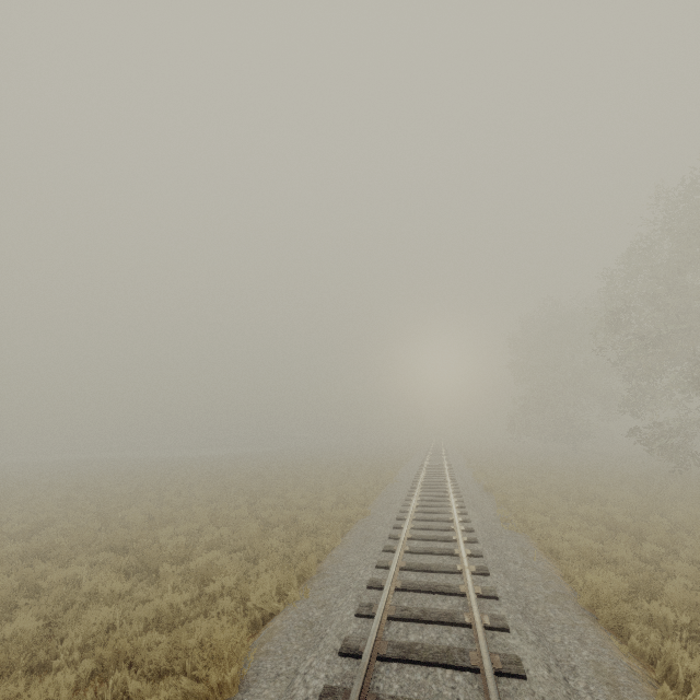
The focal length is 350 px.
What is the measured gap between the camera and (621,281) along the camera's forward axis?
23.8m

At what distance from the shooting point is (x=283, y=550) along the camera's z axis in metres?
10.5

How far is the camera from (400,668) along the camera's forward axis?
15.6ft

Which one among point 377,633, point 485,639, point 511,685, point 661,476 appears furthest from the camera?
point 661,476

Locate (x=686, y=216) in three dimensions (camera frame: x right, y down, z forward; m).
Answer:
(21.22, -8.45, 22.08)

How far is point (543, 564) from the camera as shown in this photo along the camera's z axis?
8.56 m

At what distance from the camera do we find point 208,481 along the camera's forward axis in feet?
76.1

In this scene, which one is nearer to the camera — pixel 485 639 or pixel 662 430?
pixel 485 639

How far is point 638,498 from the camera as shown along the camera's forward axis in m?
15.9

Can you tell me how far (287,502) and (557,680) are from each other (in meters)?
13.1

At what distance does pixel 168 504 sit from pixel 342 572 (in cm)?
1224

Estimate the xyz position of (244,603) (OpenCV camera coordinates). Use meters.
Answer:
(-2.23, 5.34, 7.38)

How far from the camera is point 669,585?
283 inches

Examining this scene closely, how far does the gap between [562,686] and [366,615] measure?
289 centimetres

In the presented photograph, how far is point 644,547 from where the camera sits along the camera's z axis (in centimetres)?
988

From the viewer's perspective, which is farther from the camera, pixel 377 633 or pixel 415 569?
pixel 415 569

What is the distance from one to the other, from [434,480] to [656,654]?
15050 millimetres

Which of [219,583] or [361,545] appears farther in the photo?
[361,545]

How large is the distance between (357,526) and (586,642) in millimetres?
7775

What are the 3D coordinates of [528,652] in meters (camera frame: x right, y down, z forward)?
(2.57, 4.34, 5.02)

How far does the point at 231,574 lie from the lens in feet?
26.0

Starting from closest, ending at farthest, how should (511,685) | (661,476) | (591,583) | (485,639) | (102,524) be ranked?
(511,685) → (485,639) → (591,583) → (102,524) → (661,476)
